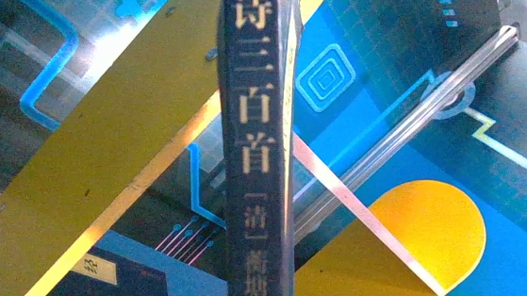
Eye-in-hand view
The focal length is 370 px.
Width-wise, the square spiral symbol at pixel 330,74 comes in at 11 cm.
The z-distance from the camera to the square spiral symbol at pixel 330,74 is 74 cm.
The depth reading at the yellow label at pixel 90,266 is 36 cm.
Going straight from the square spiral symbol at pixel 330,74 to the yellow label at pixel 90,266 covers 58 cm.
